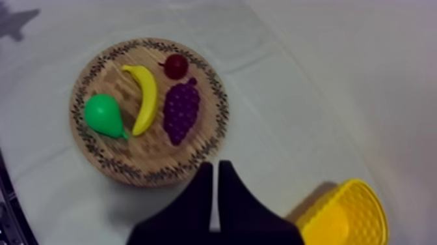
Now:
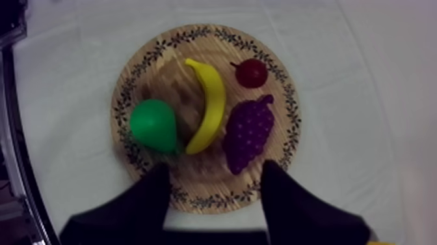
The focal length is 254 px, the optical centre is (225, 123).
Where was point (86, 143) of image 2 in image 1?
[52, 144]
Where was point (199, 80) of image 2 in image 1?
[135, 79]
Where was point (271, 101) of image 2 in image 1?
[195, 83]
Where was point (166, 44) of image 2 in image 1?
[106, 58]
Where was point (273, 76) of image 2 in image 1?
[195, 66]
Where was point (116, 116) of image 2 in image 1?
[74, 117]
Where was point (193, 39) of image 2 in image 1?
[126, 51]
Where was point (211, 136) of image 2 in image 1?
[149, 116]
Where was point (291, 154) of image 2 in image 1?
[224, 123]
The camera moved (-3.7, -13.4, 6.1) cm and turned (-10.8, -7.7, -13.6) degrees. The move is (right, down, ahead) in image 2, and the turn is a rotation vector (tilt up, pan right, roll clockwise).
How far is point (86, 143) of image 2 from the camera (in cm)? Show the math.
Same point in image 1: (52, 144)
Lens distortion: too large to triangulate
Depth by eye ≈ 34.4 cm
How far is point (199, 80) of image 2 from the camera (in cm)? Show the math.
Same point in image 1: (135, 79)
Lens distortion: too large to triangulate
Depth by eye ≈ 38.6 cm
